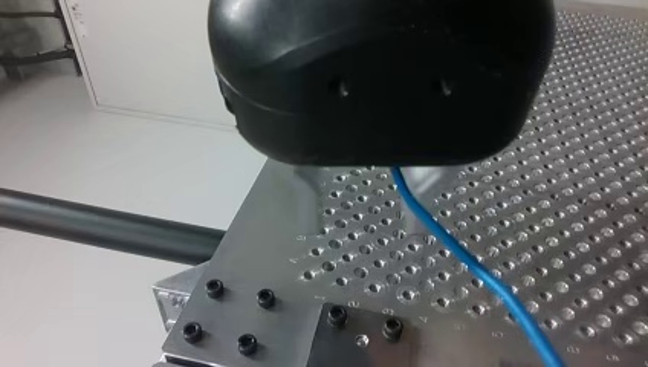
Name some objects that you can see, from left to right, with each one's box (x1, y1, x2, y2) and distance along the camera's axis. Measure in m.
- black metal tube: [0, 188, 225, 265], 0.345 m
- black metal tube: [0, 49, 75, 66], 1.772 m
- white panel: [67, 0, 234, 125], 1.477 m

